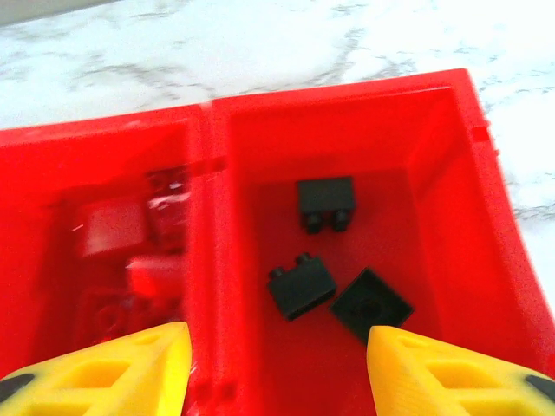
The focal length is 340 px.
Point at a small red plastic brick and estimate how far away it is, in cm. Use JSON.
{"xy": [113, 230], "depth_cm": 19.3}
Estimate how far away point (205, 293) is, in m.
0.130
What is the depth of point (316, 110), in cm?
15.8
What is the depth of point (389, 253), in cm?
20.4
